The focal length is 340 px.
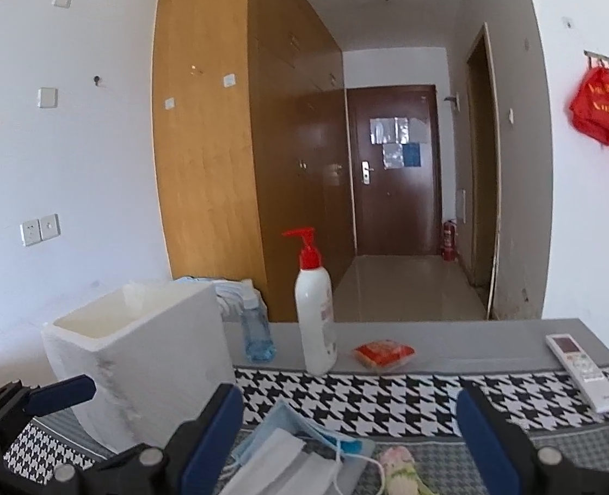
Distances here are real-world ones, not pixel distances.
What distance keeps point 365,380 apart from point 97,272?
4.318 feet

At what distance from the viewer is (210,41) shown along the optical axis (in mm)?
1403

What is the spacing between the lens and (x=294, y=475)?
0.840 ft

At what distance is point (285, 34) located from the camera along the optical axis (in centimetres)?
182.2

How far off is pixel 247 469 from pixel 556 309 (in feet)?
4.64

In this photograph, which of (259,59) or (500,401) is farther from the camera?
(259,59)

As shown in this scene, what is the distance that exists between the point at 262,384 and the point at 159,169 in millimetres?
1537

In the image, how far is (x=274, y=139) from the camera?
1712mm

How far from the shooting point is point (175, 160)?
1602 mm

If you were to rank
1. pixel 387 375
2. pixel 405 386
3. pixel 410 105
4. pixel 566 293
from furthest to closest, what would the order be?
1. pixel 410 105
2. pixel 566 293
3. pixel 387 375
4. pixel 405 386

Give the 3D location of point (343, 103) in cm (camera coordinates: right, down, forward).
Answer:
(39.0, -166.4, 355.9)

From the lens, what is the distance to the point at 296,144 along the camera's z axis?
2.05 m

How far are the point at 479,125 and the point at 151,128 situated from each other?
2.35m

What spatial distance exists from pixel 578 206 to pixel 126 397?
1490mm

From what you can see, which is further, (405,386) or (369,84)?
(369,84)

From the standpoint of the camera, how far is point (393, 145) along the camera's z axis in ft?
11.90

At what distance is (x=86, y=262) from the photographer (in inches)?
47.43

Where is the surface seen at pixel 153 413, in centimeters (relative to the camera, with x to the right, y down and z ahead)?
(-15.3, 15.2, 27.1)

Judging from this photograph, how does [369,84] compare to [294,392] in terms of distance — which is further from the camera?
[369,84]

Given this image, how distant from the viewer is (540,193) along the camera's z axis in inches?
45.80

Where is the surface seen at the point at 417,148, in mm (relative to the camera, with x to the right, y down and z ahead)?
(1248, -1162, 3555)

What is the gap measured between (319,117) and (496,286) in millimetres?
1845

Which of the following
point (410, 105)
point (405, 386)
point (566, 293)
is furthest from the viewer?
point (410, 105)
